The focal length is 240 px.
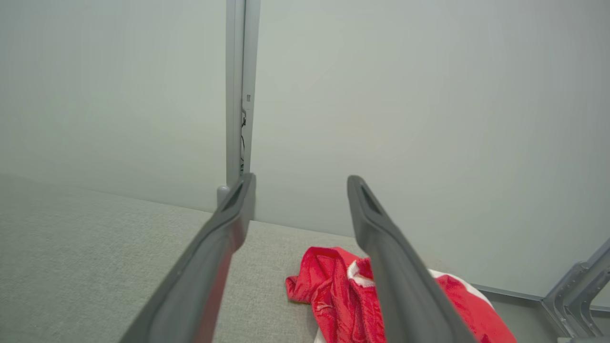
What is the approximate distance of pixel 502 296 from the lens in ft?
2.406

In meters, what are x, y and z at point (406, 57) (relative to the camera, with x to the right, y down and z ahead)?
(0.214, -0.232, 0.485)

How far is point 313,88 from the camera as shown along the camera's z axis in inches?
20.65

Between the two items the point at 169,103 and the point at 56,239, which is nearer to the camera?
the point at 56,239

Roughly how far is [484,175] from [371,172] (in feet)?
0.951

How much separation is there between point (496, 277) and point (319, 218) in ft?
2.048

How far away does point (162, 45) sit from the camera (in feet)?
1.652

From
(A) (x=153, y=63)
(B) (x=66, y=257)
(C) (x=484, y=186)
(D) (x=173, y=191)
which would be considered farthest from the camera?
(D) (x=173, y=191)

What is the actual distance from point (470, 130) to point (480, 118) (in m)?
0.033

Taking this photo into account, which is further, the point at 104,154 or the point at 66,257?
the point at 104,154

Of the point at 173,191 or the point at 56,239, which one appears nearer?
the point at 56,239

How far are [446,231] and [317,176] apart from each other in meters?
0.415

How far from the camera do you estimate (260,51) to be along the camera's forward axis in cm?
49.9

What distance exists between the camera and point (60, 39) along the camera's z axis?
50.6cm

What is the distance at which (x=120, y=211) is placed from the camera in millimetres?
353

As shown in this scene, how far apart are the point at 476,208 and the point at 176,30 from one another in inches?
33.77

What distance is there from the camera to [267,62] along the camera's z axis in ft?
1.666

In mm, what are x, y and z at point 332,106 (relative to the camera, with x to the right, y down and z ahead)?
(66, -142, 540)

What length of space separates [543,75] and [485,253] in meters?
0.512

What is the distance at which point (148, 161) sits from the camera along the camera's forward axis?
63.1 centimetres

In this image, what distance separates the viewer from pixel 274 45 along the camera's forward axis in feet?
1.613

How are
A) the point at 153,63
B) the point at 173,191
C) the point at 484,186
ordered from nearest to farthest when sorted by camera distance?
the point at 153,63 → the point at 484,186 → the point at 173,191

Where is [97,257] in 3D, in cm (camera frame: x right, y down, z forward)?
(-24.4, 10.6, 26.9)
